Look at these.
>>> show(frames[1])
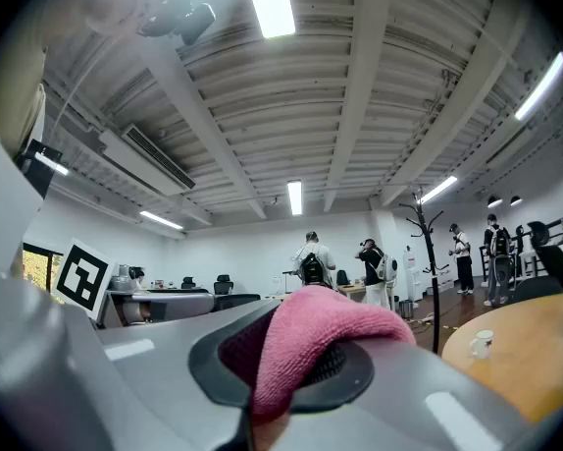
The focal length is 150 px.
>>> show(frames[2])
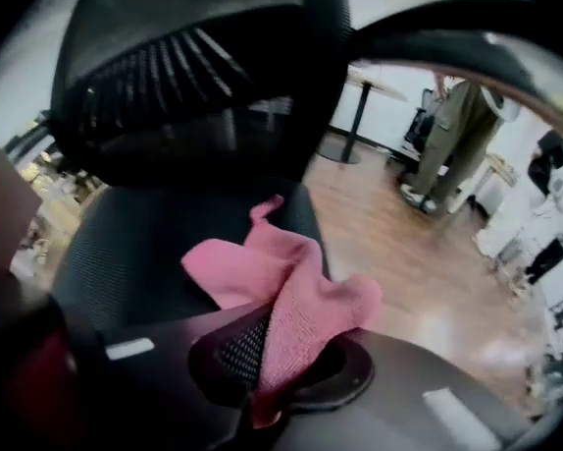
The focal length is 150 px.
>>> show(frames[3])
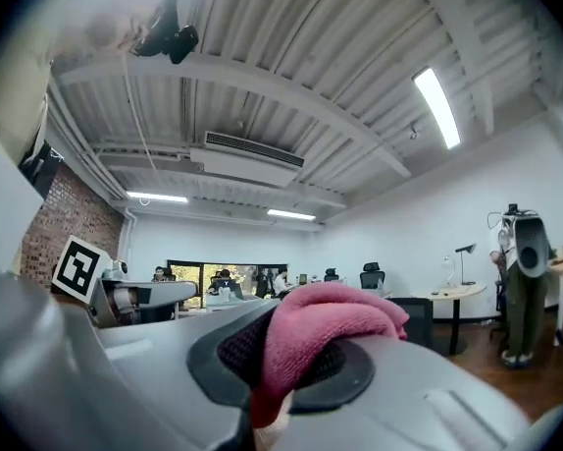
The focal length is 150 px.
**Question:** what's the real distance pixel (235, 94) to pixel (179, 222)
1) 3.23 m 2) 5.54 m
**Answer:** 1

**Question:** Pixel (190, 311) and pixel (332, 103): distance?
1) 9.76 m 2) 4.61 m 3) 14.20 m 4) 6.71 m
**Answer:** 2

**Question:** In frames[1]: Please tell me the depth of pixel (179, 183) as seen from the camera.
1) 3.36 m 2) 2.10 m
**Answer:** 2

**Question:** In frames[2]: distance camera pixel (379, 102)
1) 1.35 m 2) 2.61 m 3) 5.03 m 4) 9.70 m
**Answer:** 1

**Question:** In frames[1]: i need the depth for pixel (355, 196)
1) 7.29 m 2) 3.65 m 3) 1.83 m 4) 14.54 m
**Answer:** 2

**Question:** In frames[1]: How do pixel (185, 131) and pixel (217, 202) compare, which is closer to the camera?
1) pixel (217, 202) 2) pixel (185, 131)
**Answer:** 2

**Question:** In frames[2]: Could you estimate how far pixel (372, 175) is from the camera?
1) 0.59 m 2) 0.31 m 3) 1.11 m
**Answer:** 3

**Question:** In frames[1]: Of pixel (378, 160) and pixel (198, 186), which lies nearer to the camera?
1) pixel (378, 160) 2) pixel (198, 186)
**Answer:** 1

